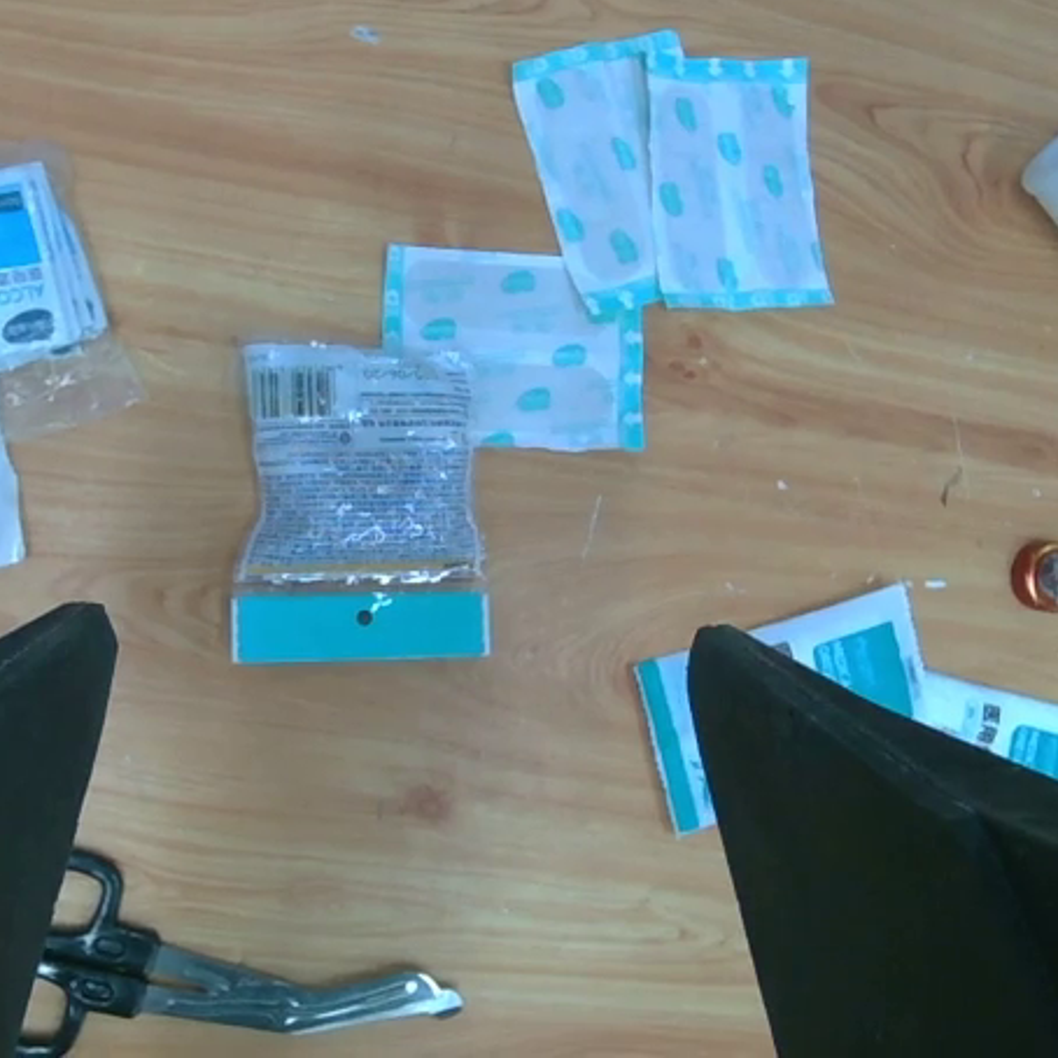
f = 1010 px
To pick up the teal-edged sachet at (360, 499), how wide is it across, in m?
0.066m
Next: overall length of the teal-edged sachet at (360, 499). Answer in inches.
3.7in
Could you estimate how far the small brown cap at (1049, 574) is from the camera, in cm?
35.9cm
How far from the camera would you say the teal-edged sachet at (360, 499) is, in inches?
12.0in
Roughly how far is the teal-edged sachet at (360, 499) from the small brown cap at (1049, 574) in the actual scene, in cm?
25.4cm
